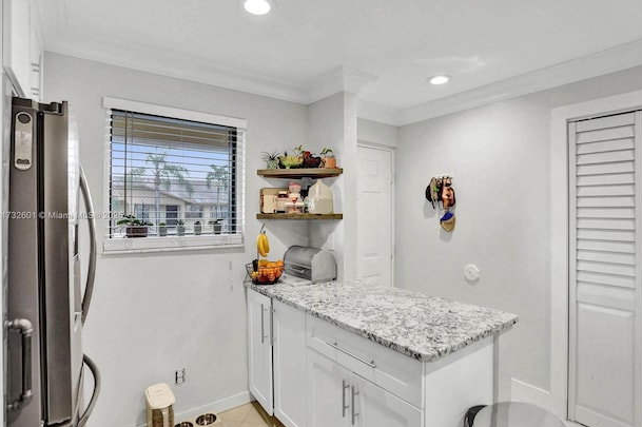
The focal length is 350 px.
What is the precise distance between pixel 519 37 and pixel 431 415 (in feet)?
6.64

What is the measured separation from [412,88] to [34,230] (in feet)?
8.60

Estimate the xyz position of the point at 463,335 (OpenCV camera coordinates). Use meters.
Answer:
(0.59, 0.50, 1.43)

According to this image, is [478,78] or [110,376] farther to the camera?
[478,78]

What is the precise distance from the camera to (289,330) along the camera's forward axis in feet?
6.82

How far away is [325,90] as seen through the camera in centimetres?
269

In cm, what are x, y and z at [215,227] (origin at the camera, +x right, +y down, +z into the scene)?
(-75, 10, 250)

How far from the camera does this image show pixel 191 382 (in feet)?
7.80

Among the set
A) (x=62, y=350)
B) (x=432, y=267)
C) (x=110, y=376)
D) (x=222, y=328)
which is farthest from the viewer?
(x=432, y=267)

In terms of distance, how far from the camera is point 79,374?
131 cm

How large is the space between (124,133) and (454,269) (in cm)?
271

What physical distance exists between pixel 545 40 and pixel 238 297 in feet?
8.39

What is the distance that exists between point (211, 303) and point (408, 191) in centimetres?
208

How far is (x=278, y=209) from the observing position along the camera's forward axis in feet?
8.72

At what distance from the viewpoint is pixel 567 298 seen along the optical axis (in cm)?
236

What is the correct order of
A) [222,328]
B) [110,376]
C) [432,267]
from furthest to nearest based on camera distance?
1. [432,267]
2. [222,328]
3. [110,376]

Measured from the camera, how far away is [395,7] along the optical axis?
5.69ft

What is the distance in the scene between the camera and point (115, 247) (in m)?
2.12

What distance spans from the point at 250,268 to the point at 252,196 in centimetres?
53

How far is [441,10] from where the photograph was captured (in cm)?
174

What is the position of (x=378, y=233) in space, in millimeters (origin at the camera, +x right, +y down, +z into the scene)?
(578, 200, 3481)

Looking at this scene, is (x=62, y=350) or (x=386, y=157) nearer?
(x=62, y=350)
